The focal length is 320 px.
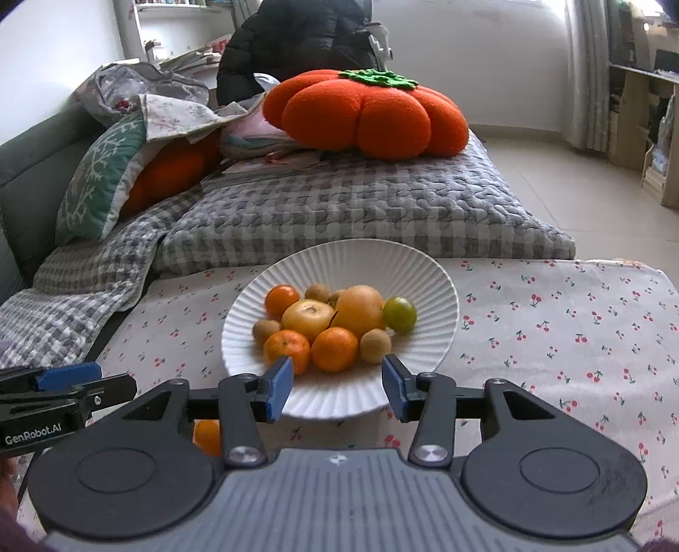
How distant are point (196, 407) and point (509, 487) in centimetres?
8.4

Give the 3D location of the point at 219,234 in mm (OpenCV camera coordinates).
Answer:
(-166, -76, 419)

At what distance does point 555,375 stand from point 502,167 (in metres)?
1.659

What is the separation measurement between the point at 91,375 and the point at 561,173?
1.983 metres

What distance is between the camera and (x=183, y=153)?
1.843ft

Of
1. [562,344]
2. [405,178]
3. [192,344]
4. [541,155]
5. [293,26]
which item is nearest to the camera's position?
[562,344]

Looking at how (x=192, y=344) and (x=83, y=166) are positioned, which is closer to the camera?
(x=192, y=344)

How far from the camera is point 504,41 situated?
138.8 cm

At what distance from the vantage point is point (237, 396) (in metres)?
0.083

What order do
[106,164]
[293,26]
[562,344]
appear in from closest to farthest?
[562,344] → [106,164] → [293,26]

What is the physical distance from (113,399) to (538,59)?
251.9cm

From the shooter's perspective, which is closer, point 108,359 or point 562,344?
point 562,344

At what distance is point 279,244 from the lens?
0.405 metres

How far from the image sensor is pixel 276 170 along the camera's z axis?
511mm

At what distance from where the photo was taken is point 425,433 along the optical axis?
64mm

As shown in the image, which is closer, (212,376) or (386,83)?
(212,376)

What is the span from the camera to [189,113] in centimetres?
54.5

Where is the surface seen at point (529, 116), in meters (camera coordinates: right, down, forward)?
(1.371, -1.223, 1.693)

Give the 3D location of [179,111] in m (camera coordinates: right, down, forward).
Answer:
(-0.334, -0.377, 0.533)

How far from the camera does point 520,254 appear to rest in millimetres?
335

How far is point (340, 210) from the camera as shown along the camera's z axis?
389 millimetres

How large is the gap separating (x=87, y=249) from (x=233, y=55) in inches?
35.75

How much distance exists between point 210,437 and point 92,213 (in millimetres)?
486
